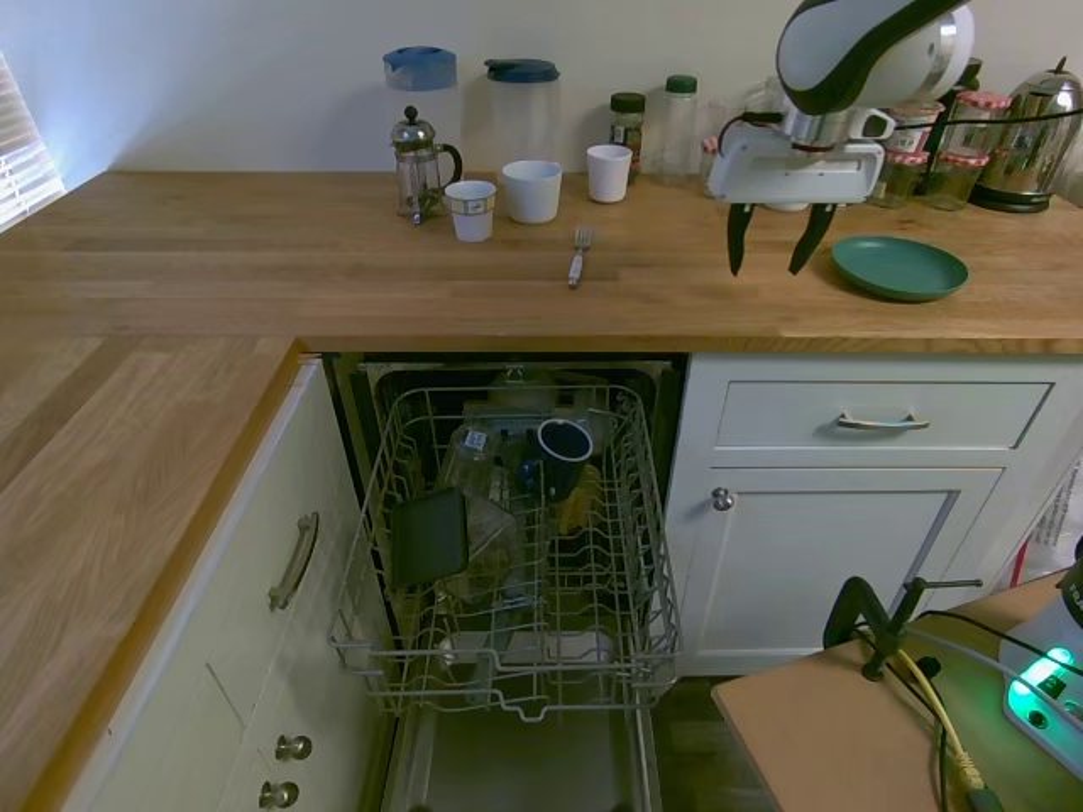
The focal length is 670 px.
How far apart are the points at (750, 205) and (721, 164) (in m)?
0.066
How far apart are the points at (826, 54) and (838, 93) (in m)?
0.034
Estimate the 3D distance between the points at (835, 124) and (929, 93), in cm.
9.9
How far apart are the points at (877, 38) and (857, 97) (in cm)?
6.2
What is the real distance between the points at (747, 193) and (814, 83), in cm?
18.9
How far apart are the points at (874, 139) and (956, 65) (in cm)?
14.5
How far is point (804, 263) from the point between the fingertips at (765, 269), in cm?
4.8
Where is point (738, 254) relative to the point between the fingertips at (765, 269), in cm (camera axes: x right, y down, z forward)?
-4.5, -1.2, -3.4
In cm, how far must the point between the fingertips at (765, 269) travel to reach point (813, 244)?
6.2
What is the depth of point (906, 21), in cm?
50.7
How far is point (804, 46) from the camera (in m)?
0.570
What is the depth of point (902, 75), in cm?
58.0
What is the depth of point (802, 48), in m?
0.571
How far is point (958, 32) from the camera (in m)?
0.582
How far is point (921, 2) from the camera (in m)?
0.493
